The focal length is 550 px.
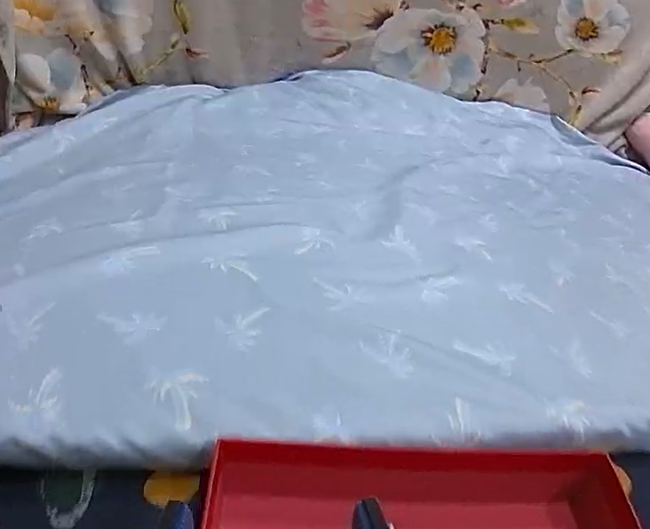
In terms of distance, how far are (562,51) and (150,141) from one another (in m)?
0.804

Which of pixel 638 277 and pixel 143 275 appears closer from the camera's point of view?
pixel 143 275

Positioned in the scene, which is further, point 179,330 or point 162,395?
point 179,330

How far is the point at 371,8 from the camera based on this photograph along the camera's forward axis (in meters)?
0.929

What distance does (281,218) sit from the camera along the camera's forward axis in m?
0.555

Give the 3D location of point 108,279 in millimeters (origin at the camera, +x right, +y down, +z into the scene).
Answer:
(-171, 8, 412)

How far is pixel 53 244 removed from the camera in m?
0.458

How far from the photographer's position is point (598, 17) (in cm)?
92.3

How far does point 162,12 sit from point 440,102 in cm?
53.2

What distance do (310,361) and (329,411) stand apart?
48mm

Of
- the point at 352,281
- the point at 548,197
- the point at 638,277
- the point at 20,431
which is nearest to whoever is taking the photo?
the point at 20,431

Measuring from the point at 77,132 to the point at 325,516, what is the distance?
0.676m

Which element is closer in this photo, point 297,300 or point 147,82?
point 297,300

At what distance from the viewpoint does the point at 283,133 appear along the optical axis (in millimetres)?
826

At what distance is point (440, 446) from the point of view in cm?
31.1

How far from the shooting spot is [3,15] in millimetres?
713

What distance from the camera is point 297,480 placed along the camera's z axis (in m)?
0.288

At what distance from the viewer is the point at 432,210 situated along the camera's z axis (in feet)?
2.054

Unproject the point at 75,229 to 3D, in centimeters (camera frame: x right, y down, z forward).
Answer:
(-23.7, -4.0, 48.7)

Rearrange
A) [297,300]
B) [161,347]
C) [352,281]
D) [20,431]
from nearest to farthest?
[20,431] < [161,347] < [297,300] < [352,281]

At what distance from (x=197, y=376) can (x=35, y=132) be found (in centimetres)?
60.5

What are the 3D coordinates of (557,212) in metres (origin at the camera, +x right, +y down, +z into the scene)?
(0.321, -0.083, 0.712)

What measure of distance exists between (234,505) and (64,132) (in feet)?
2.126
